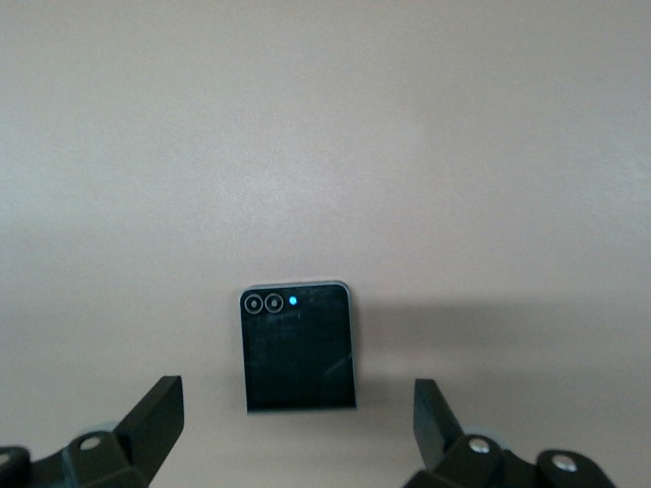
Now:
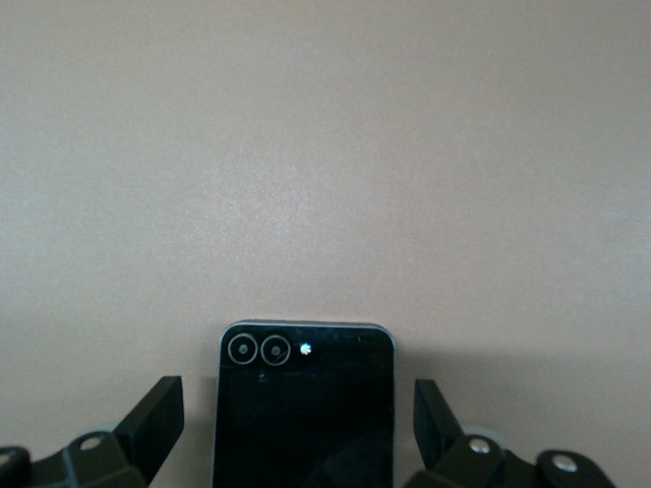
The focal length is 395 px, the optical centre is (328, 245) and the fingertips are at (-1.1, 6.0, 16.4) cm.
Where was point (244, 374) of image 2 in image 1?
[257, 320]
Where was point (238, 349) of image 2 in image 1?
[251, 304]
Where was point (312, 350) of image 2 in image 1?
[298, 301]
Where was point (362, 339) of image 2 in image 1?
[328, 292]
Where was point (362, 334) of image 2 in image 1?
[328, 289]
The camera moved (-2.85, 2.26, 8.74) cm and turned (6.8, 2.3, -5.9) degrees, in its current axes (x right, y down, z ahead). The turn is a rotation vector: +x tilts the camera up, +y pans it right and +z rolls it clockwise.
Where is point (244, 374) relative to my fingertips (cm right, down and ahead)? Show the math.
In image 1: (257, 320)
Lens distortion: small
Without the rotation = (257, 320) rotated by (-6.8, -2.3, 5.9) degrees = (228, 362)
Disparity in x = 228 - 244 = -16 px
Pixels from centre = 228 - 328 = -100 px
Depth = (focal length * move right - pixels from centre * move ahead) / disparity = (395 * (-2.85) - (-100) * 8.74) / (-16) = (-1125.75 - (-874)) / (-16) = -251.75 / (-16) = 15.7 cm
Right of the camera = (x - centre x) * depth / focal length = (244 - 328) * 15.7 / 395 = -3.3 cm
Down from the camera = (y - centre y) * depth / focal length = (374 - 245) * 15.7 / 395 = 5.1 cm
From the fingertips = (right, down, depth) - fingertips = (-3.3, 5.1, 15.7) - (-1.1, 6.0, 16.4) = (-2.2, -0.9, -0.7) cm
Would closing now pinch that exact spot? maybe
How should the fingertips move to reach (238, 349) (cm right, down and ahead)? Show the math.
In image 1: (251, 304)
Lens distortion: small
Without the rotation = (251, 304) rotated by (-6.8, -2.3, 5.9) degrees = (224, 344)
Disparity in x = 224 - 238 = -14 px
Pixels from centre = 224 - 328 = -104 px
Depth = (focal length * move right - pixels from centre * move ahead) / disparity = (395 * (-2.85) - (-104) * 8.74) / (-14) = (-1125.75 - (-908.96)) / (-14) = -216.79 / (-14) = 15.5 cm
Right of the camera = (x - centre x) * depth / focal length = (238 - 328) * 15.5 / 395 = -3.5 cm
Down from the camera = (y - centre y) * depth / focal length = (349 - 245) * 15.5 / 395 = 4.1 cm
From the fingertips = (right, down, depth) - fingertips = (-3.5, 4.1, 15.5) - (-1.1, 6.0, 16.4) = (-2.4, -1.9, -0.9) cm
Would closing now pinch that exact spot? no
